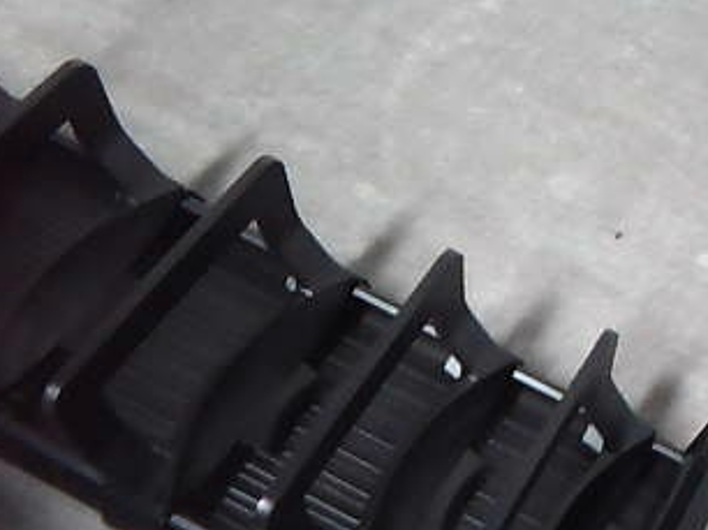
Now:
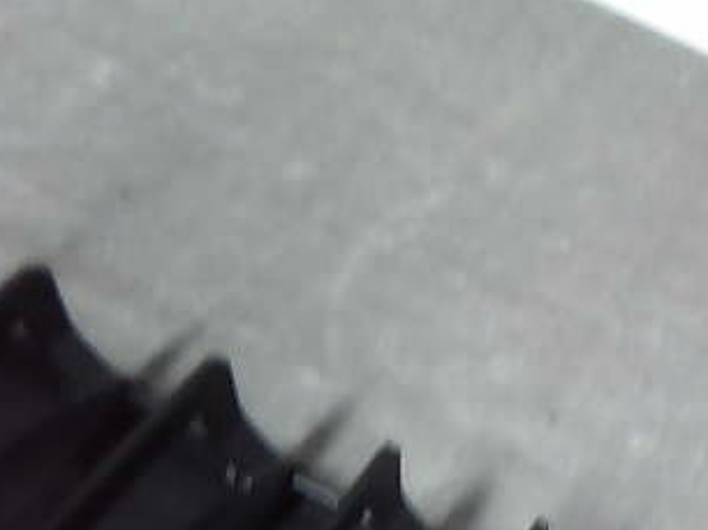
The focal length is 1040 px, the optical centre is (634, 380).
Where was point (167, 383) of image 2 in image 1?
[220, 187]
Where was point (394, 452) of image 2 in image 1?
[455, 260]
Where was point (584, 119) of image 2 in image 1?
out of view
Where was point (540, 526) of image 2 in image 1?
[607, 340]
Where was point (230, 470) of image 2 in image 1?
[289, 284]
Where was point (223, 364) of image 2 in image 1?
[277, 162]
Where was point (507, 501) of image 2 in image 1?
[572, 317]
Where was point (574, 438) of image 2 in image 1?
[641, 255]
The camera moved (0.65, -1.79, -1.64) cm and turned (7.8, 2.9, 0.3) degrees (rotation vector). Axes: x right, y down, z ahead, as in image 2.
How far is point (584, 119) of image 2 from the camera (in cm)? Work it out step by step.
Match in image 1: out of view, so can't triangulate
Depth ≈ 58.3 cm
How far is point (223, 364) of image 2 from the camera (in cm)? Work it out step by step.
Match in image 1: (277, 162)
Lens distortion: small
Without the rotation = (277, 162) rotated by (-7.8, -2.9, -0.3) degrees = (224, 306)
Parallax in y = 306 - 364 = -58 px
Pixels from centre = 306 - 380 = -74 px
Depth = (focal length * move down - pixels from centre * move ahead) / parallax = (1040 * (-1.79) - (-74) * (-1.64)) / (-58) = (-1861.6 - 121.36) / (-58) = -1982.96 / (-58) = 34.2 cm
